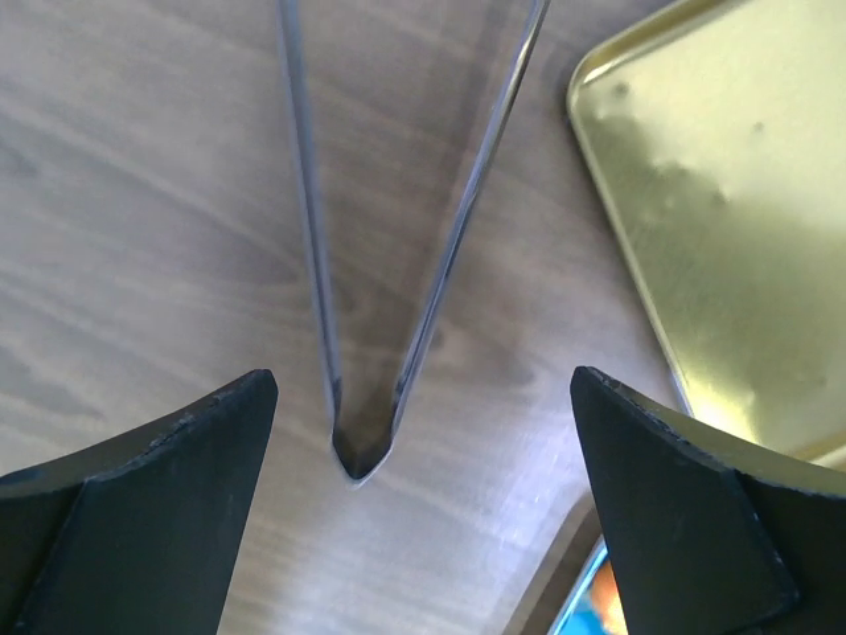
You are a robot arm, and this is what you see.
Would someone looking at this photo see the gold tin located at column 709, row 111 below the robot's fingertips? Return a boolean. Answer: false
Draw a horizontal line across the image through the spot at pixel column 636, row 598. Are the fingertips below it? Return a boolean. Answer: false
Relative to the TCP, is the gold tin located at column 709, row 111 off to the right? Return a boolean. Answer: true
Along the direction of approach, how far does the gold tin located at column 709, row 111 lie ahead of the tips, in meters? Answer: 0.086 m
